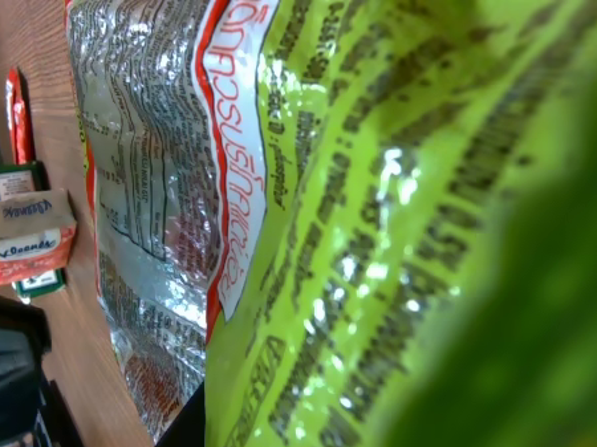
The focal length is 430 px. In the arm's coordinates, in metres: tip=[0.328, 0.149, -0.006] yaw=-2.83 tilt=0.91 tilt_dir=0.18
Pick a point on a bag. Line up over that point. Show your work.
Bag: at (370, 199)
Where the gripper would land: (259, 395)
Gap right in the image: about 0.034 m
Gap up in the image: about 0.053 m
Image right, in the arm's axes = (cos(yaw), sin(yaw)) = (cos(-2.83), sin(-2.83)) = (-0.952, -0.307)
Image up, in the arm's axes = (-sin(yaw), cos(yaw)) = (0.307, -0.952)
Move = gap right * image right + gap up * image up = 0.034 * (-0.952, -0.307) + 0.053 * (0.307, -0.952) = (-0.016, -0.061) m
New position = tip + move = (0.328, 0.149) + (-0.016, -0.061) = (0.312, 0.088) m
Length of the move = sqrt((-0.016)^2 + (-0.061)^2) = 0.063 m
Lined up to begin with (within 0.02 m)? 0.063 >= 0.02, so no
